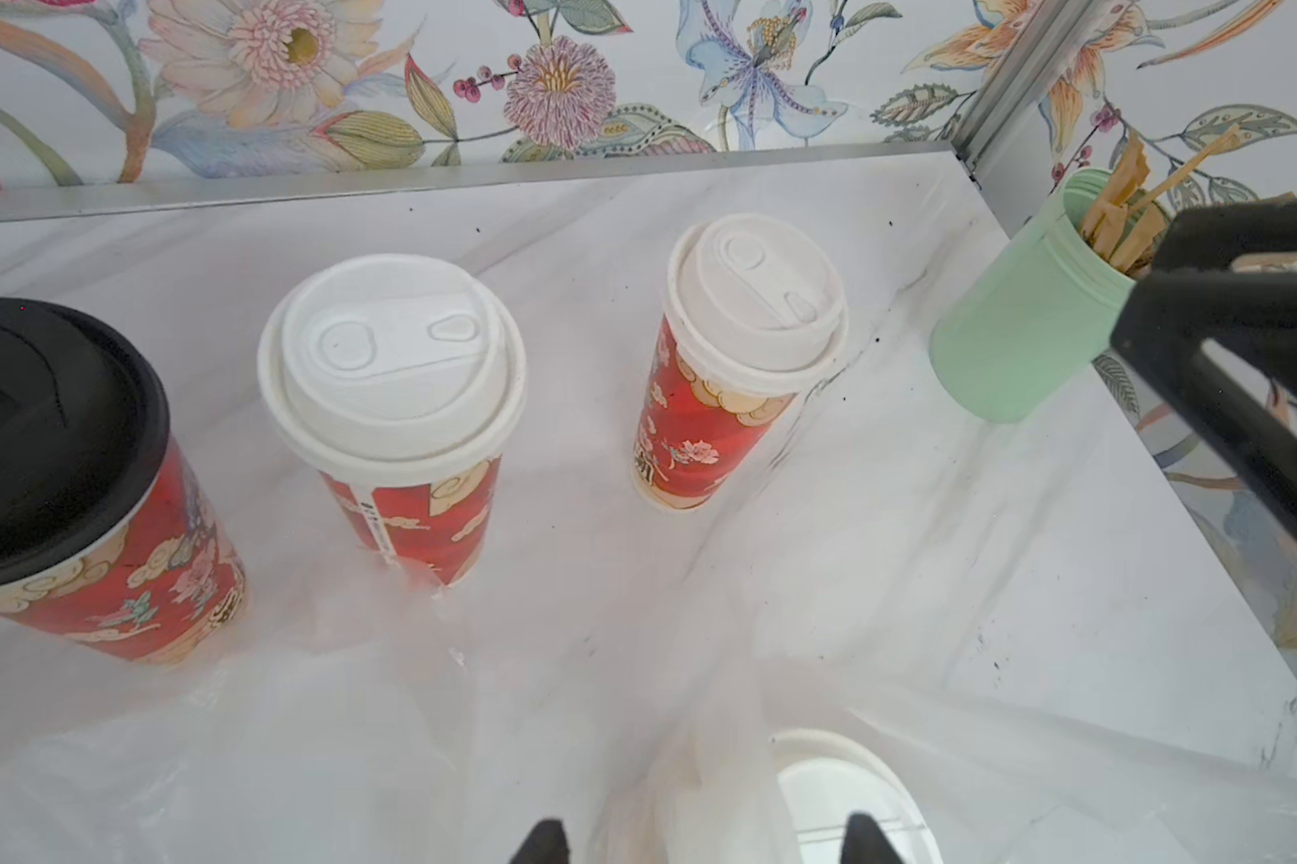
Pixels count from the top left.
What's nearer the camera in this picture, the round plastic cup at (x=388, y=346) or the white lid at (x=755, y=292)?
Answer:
Should be the round plastic cup.
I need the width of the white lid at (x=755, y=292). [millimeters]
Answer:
78 mm or so.
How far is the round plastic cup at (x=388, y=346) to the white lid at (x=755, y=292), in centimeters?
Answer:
Looks like 14.8 cm.
